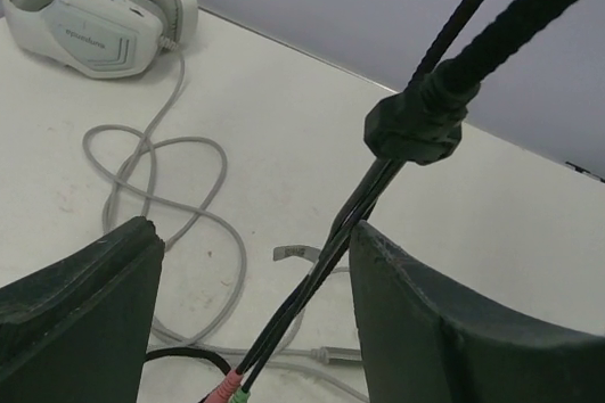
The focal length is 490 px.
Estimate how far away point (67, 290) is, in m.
0.087
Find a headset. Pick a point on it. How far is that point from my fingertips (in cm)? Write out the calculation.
Where the fingertips would meet: at (250, 227), depth ≈ 14.9 cm
Headset: at (100, 25), depth ≈ 45.9 cm
Ahead = object depth - fingertip depth = 45.9 - 14.9 = 31.0 cm
Right of the fingertips ≈ -15.0 cm
Down from the fingertips ≈ -15.3 cm
Straight-line distance = √(ahead² + right² + down²) = √(31.0² + (-15.0)² + (-15.3)²) = 37.7 cm
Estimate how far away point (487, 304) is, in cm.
8.4
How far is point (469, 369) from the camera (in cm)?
5.8
